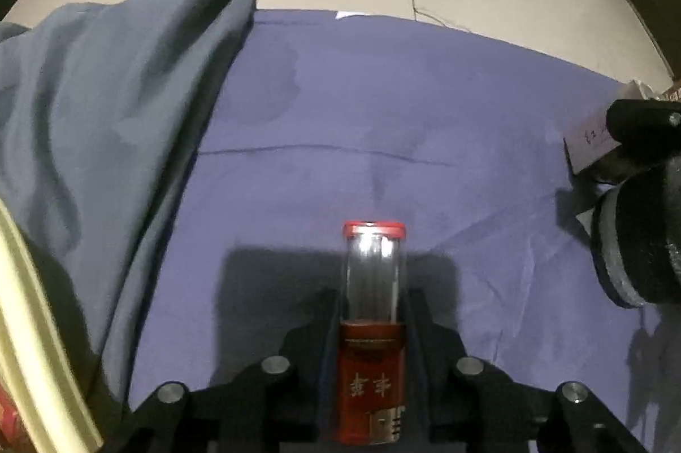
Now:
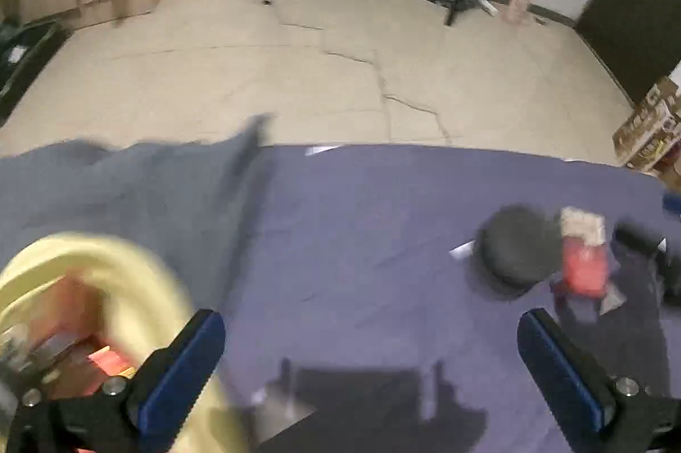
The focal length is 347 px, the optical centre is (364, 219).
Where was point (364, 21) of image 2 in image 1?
out of view
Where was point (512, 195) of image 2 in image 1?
hidden
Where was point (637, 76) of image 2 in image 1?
[679, 47]
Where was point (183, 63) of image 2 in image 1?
out of view
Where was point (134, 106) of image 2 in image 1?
hidden
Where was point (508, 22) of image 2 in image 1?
out of view
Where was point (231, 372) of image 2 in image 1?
hidden
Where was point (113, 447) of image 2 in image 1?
on the gripper
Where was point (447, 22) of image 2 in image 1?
out of view
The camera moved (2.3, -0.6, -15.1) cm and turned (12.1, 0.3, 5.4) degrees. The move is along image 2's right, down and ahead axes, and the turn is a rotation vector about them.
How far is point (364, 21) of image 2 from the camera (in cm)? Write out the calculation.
Match in image 1: out of view, so can't triangulate
Depth ≈ 145.0 cm
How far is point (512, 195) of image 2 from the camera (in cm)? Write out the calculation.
Match in image 1: hidden, so can't triangulate
Depth ≈ 33.3 cm
